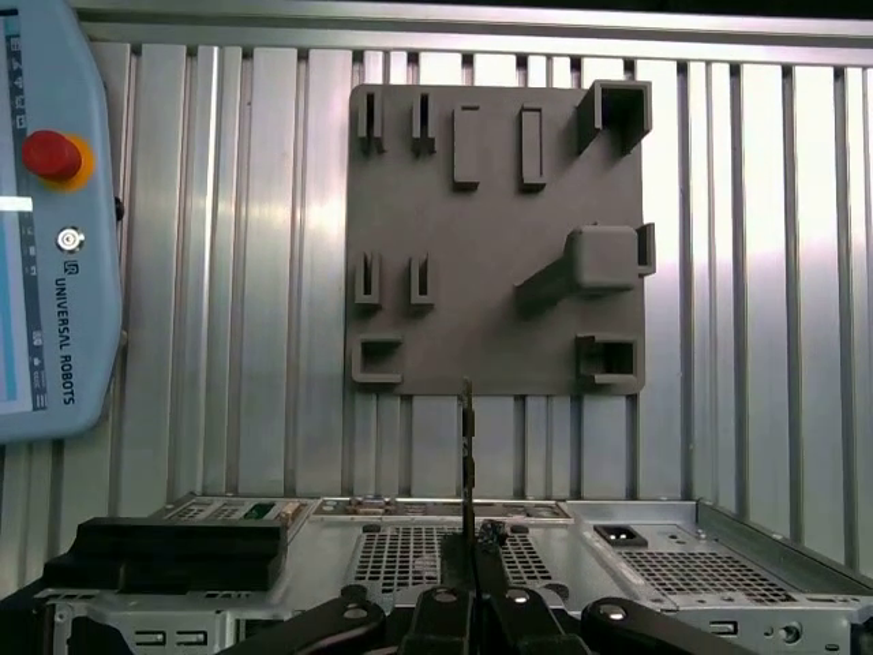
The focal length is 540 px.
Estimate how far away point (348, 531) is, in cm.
29.6
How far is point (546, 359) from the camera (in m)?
0.374
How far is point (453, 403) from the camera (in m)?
0.375
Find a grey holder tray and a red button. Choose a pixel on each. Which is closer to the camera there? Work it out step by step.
Grey holder tray: at (501, 246), depth ~ 37.6 cm
Red button: at (52, 157), depth ~ 32.1 cm
Depths: 32.1 < 37.6
Answer: red button
